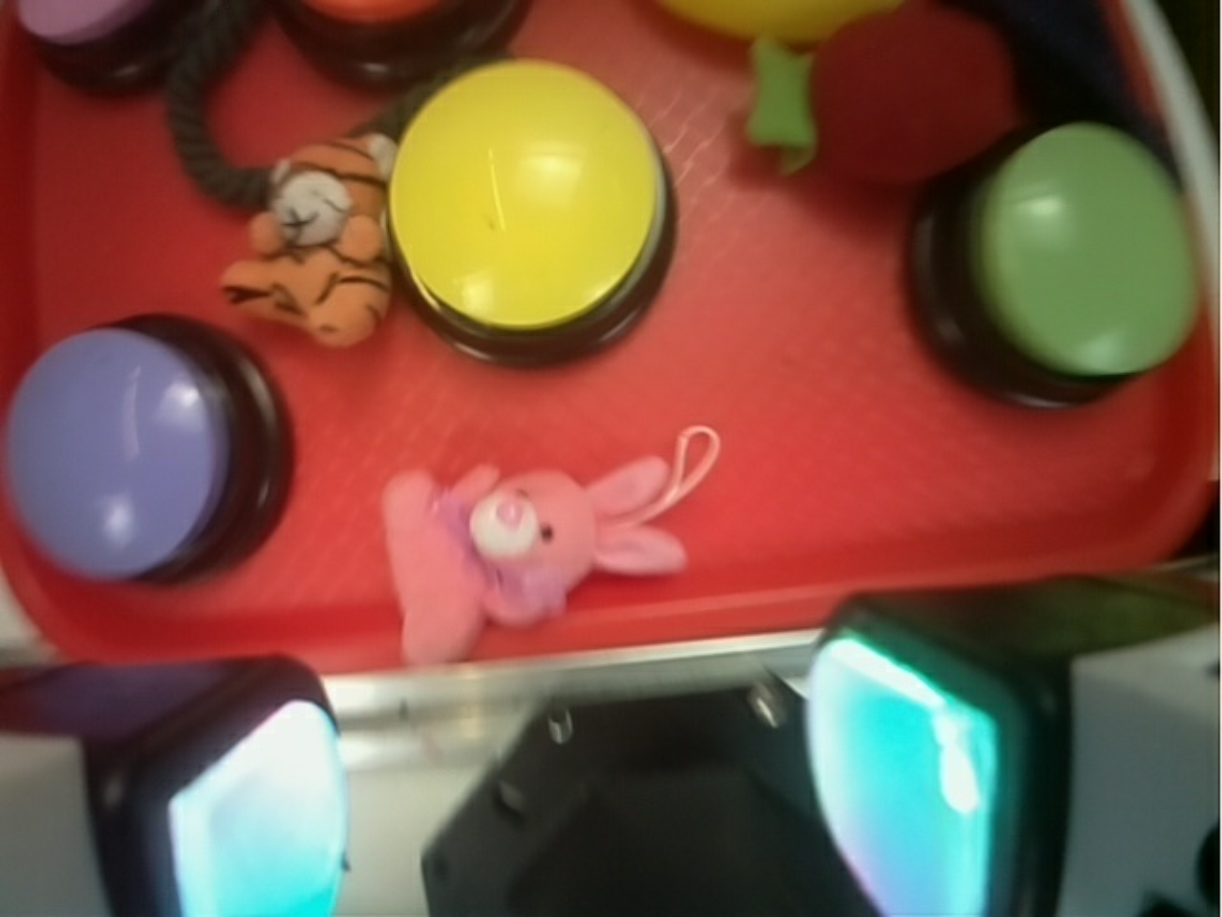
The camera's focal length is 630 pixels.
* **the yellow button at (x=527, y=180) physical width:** 7cm.
